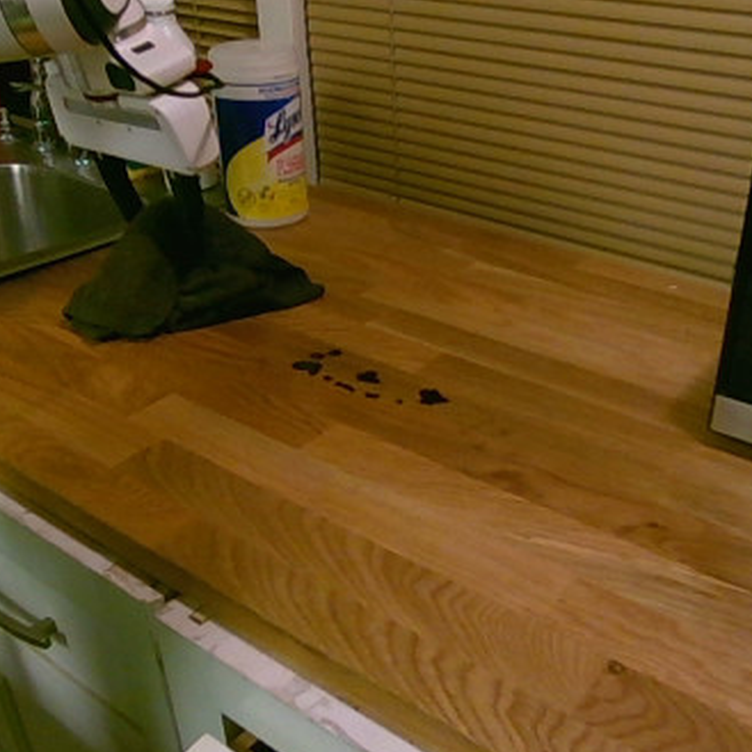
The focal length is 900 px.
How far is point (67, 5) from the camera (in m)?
0.663
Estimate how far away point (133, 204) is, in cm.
93.4
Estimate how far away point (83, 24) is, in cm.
67.8
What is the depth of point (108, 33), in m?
0.705
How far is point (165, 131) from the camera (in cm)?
80.2
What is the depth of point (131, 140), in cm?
84.1
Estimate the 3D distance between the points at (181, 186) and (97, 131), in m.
0.102
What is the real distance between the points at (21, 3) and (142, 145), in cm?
18.6
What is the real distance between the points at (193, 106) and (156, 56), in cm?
4.9
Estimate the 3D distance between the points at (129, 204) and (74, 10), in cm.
28.2
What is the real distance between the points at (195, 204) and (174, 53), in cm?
14.6
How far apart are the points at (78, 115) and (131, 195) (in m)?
0.093
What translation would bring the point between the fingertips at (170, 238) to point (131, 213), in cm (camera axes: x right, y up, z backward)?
-4.0, 2.6, 0.1
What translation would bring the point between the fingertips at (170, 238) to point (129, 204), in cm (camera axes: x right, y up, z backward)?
-4.0, 3.4, 0.7
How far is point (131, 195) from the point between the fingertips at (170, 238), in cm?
5.8
